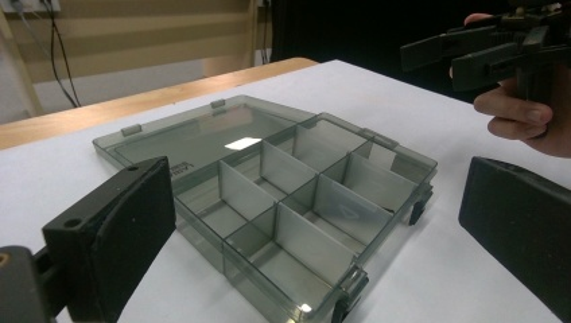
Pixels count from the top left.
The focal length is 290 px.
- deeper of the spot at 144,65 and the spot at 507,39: spot at 144,65
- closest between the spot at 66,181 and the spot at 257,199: spot at 257,199
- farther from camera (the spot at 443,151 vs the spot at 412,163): spot at 443,151
